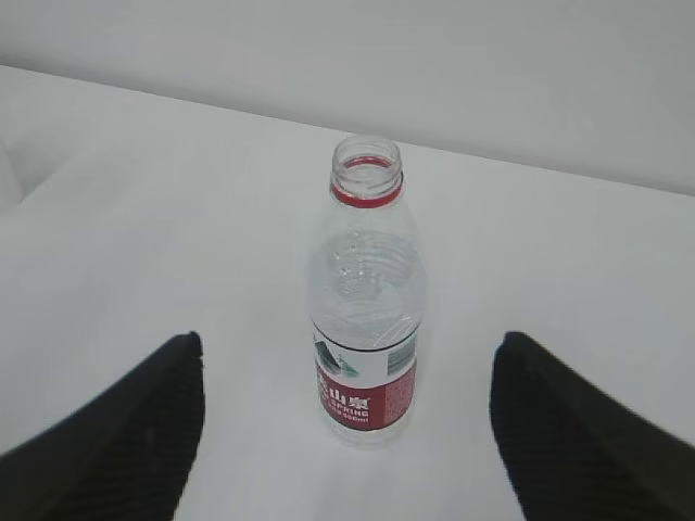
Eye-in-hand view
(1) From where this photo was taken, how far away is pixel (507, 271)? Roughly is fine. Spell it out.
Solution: eighteen inches
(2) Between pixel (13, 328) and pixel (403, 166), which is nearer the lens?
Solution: pixel (13, 328)
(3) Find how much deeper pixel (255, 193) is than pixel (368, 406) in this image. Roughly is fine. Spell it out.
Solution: nine inches
